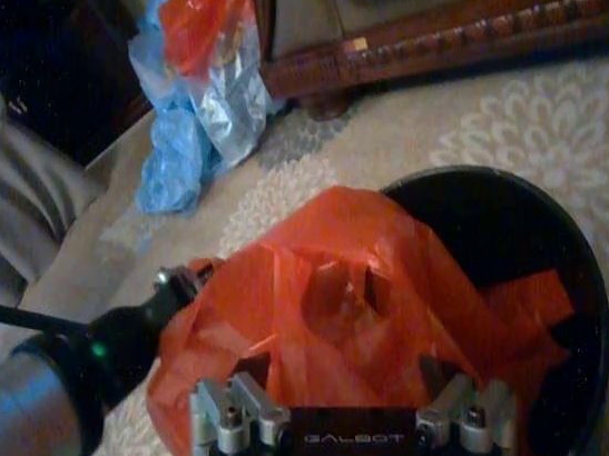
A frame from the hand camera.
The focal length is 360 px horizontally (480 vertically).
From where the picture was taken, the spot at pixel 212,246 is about 93.5 centimeters away.
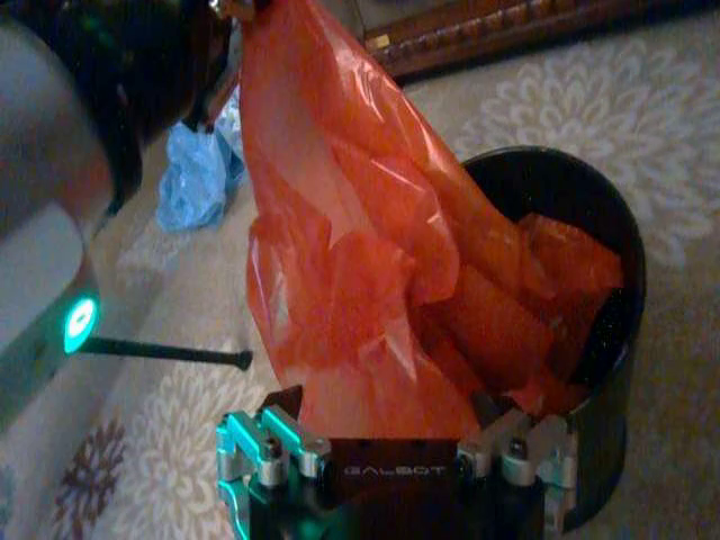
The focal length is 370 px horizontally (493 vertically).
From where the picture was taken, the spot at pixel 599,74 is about 68.7 centimeters away.
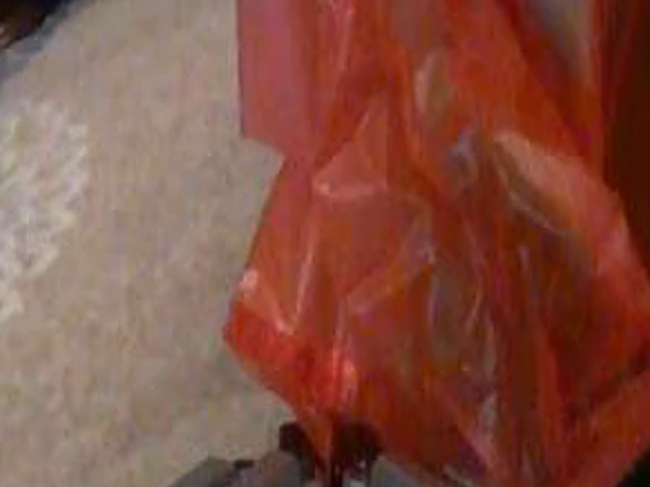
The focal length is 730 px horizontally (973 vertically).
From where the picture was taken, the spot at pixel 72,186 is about 55.6 centimeters away.
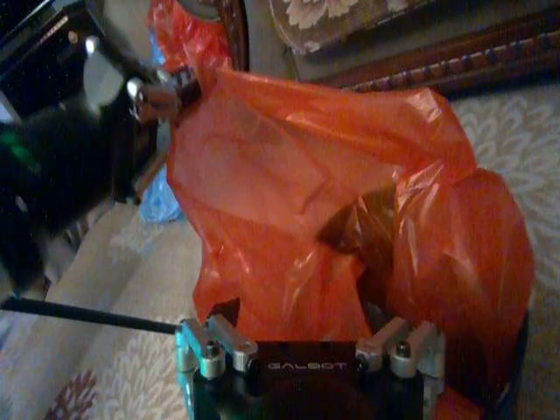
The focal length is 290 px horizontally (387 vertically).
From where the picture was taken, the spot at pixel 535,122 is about 59.9 centimeters away.
